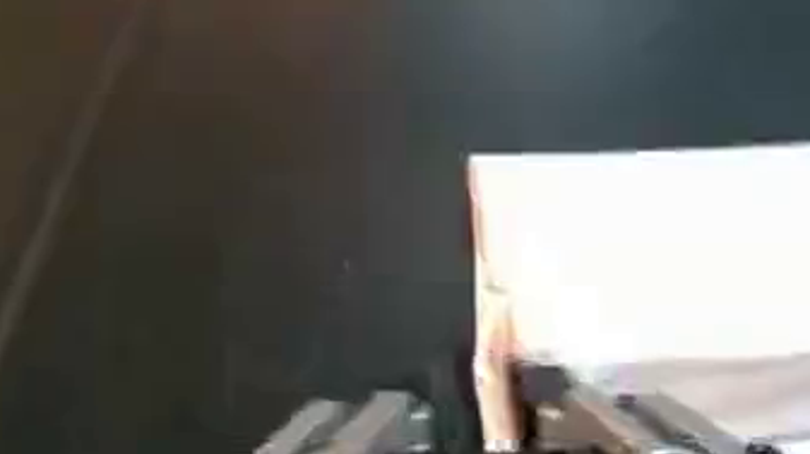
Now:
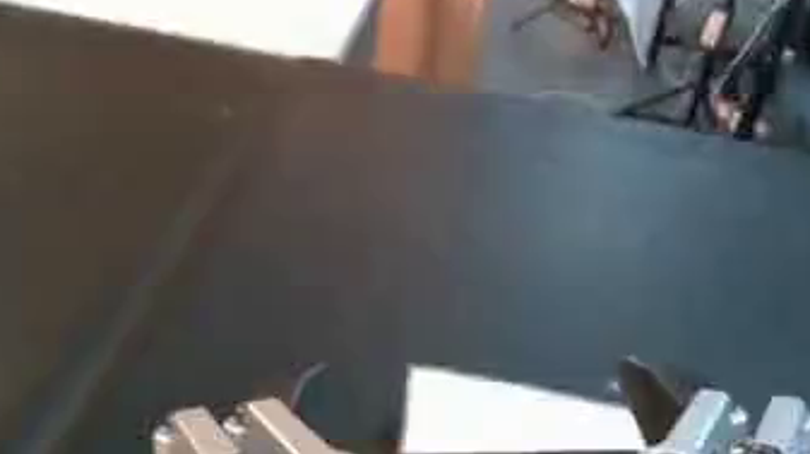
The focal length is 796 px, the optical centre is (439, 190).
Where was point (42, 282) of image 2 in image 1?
out of view
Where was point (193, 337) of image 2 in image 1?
[132, 190]
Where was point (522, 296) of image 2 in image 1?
[424, 86]
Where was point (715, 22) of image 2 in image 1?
out of view
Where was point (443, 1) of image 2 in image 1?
out of view
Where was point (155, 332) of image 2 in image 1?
[96, 194]
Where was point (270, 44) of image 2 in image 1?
out of view
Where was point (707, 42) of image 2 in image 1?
out of view
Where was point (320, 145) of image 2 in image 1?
out of view
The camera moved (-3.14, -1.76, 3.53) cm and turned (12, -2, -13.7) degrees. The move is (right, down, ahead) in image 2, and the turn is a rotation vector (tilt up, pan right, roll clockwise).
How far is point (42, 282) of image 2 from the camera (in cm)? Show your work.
In image 1: out of view, so can't triangulate
Depth by eye ≈ 34.1 cm
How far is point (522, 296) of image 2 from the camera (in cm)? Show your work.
In image 1: (424, 86)
Lens distortion: small
Corrected for the turn = (424, 86) rotated by (-12, 2, 13.7) degrees = (457, 255)
Parallax in x = 457 - 522 = -65 px
Pixels from centre = 457 - 439 = 18 px
Depth = (focal length * move right - pixels from centre * move ahead) / parallax = (796 * (-3.14) - 18 * 3.53) / (-65) = (-2499.44 - 63.54) / (-65) = -2562.98 / (-65) = 39.4 cm
